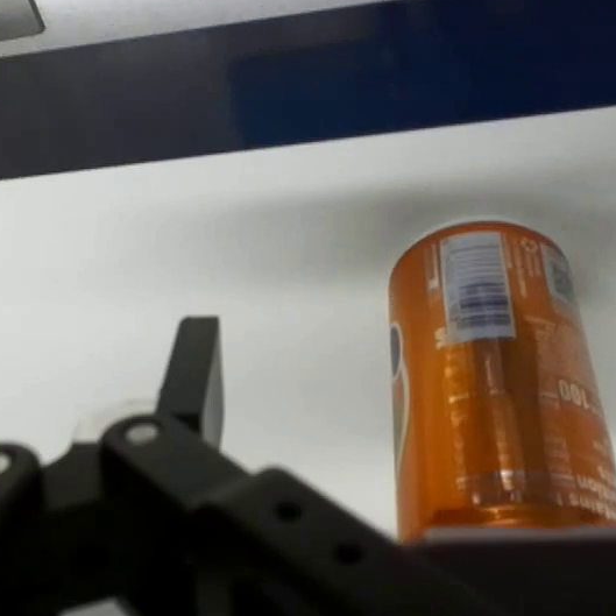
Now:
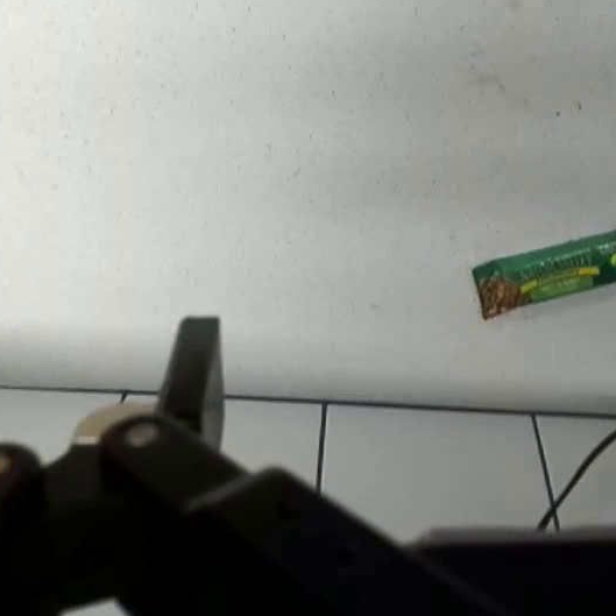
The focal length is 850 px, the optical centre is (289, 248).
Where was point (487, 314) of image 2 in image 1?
out of view
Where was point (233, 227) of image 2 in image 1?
out of view
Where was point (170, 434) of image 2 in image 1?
on the gripper
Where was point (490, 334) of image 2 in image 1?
out of view
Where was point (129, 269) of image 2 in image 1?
out of view
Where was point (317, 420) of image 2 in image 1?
hidden
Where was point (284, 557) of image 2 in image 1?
on the gripper
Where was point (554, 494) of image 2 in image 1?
out of view
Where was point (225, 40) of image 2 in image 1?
out of view
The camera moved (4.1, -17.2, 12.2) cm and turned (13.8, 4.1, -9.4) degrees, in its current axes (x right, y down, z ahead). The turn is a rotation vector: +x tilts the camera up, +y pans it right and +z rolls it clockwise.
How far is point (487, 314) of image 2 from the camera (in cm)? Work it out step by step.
Match in image 1: out of view, so can't triangulate
Estimated depth ≈ 77.3 cm
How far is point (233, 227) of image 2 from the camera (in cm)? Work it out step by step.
Match in image 1: out of view, so can't triangulate
Estimated depth ≈ 75.1 cm
